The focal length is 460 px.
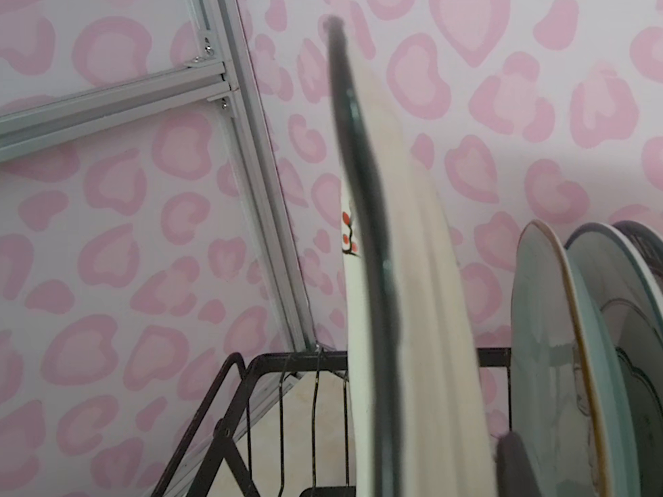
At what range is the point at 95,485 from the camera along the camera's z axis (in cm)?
61.9

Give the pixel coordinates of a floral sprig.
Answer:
[348,239]

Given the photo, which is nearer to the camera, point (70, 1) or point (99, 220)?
point (70, 1)

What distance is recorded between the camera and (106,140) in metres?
0.514

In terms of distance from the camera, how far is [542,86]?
0.322 metres

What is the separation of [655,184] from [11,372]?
23.44 inches

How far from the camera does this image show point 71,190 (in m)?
0.509

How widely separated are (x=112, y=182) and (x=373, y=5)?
31.3 cm

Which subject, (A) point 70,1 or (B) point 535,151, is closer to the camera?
(B) point 535,151

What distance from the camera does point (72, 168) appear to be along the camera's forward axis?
0.503 metres

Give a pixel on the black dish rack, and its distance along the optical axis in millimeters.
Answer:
(229, 429), 342 millimeters

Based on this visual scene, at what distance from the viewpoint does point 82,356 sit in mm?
567

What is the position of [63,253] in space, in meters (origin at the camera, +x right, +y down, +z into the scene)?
(-0.244, 0.000, 0.523)

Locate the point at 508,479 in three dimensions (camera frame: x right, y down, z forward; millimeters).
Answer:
(31, 38, 78)

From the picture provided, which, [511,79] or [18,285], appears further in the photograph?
[18,285]

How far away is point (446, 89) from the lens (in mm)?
386

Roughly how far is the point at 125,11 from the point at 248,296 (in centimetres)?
35.1

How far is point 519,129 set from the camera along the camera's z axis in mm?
354

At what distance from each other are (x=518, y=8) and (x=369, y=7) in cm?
14.6
